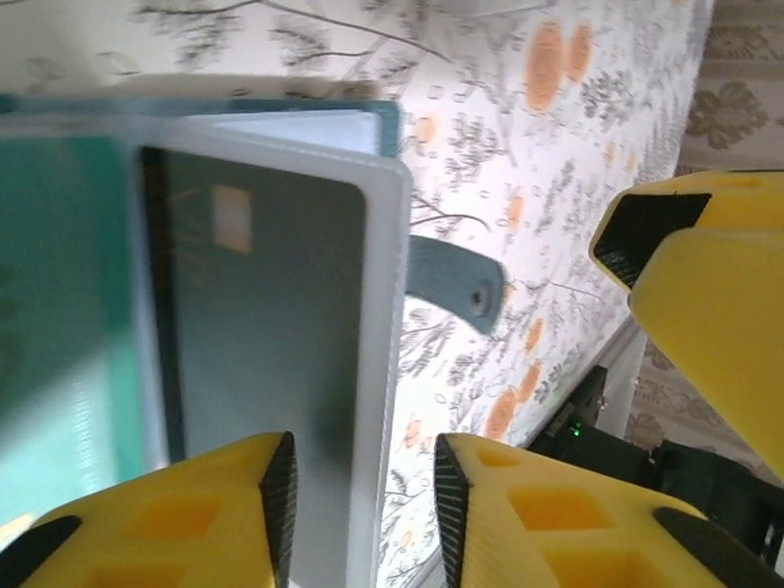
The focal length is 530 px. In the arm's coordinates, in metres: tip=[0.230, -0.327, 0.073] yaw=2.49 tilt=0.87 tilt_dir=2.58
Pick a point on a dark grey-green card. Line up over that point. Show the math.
Dark grey-green card: at (264, 304)
Going straight down, the gripper lands at: (180, 348)
Error right in the image: about -0.008 m (measured parallel to the ground, though from here the point appears right of the landing spot)
Error up in the image: about 0.029 m
Image right, in the arm's axes = (cos(yaw), sin(yaw)) = (cos(2.49), sin(2.49)) = (-0.795, 0.606)
Image up, in the arm's axes = (-sin(yaw), cos(yaw)) = (-0.606, -0.795)
Move = error right * image right + error up * image up = -0.008 * (-0.795, 0.606) + 0.029 * (-0.606, -0.795) = (-0.011, -0.028) m
Target = tip + move = (0.230, -0.327) + (-0.011, -0.028) = (0.219, -0.355) m
Distance to move = sqrt((-0.011)^2 + (-0.028)^2) = 0.030 m
Lined up already (within 0.02 m)? 0.030 >= 0.02, so no
